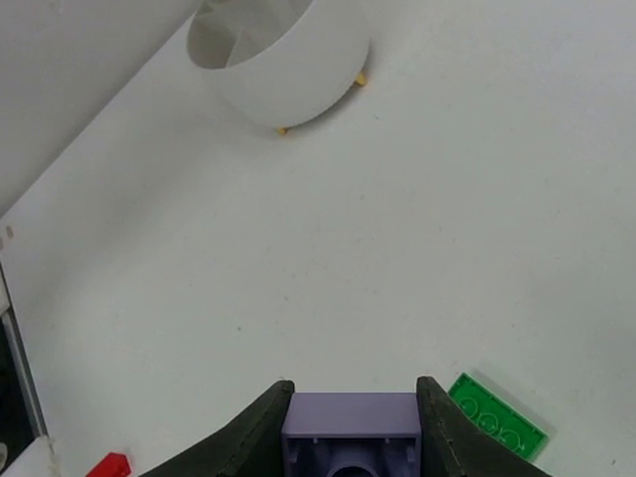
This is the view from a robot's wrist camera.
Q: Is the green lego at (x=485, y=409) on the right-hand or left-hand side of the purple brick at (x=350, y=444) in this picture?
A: right
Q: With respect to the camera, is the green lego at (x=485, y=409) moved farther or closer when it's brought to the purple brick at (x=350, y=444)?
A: closer
